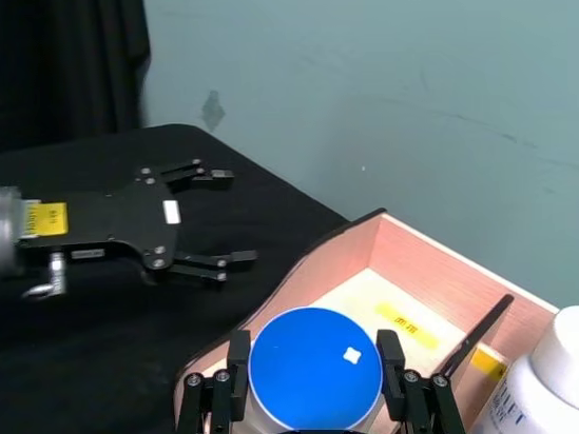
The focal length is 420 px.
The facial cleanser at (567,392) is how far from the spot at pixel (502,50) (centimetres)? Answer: 31.9 cm
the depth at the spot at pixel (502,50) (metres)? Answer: 0.373 m
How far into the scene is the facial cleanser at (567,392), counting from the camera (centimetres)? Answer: 15.9 cm
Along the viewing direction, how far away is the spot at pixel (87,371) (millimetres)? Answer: 335 mm
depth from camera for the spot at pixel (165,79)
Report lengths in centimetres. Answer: 85.0 cm
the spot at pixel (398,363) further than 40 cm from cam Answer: No
